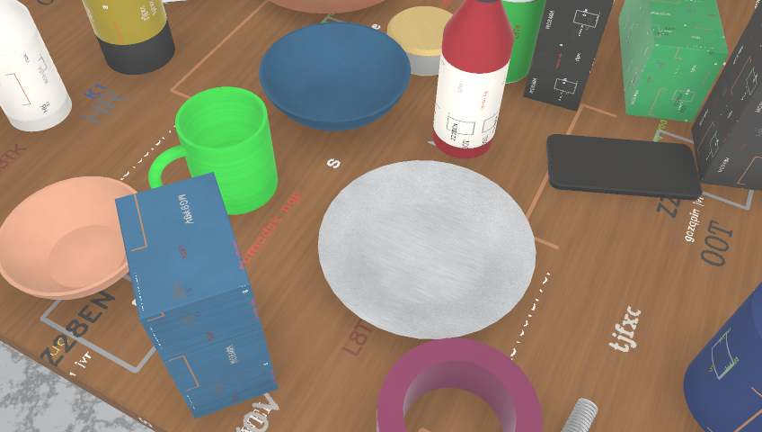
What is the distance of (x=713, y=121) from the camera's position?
628 millimetres

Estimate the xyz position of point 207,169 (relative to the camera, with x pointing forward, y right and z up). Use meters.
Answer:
(0.561, -0.146, 0.039)

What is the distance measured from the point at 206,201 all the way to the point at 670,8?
1.646 ft

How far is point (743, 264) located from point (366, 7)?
0.480 meters

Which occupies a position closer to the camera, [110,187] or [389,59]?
[110,187]

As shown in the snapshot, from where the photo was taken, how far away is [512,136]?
67.4cm

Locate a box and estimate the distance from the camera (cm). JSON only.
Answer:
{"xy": [195, 293], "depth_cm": 38.1}

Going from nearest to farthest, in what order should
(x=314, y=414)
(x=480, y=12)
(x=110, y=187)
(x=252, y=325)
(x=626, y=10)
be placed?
1. (x=252, y=325)
2. (x=314, y=414)
3. (x=480, y=12)
4. (x=110, y=187)
5. (x=626, y=10)

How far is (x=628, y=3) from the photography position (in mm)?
753

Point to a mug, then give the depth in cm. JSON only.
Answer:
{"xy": [224, 128], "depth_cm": 62.1}

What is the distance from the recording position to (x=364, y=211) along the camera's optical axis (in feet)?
1.967

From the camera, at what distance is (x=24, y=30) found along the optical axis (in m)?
0.598

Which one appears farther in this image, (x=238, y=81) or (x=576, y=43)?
(x=238, y=81)

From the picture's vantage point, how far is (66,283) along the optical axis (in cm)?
55.6

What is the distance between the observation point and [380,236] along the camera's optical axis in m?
0.590

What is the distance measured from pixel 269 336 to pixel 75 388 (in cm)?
103.9

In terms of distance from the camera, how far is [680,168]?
63.9cm

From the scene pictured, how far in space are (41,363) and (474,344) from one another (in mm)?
348

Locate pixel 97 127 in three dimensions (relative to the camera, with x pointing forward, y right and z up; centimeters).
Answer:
(67.3, -28.6, 8.9)
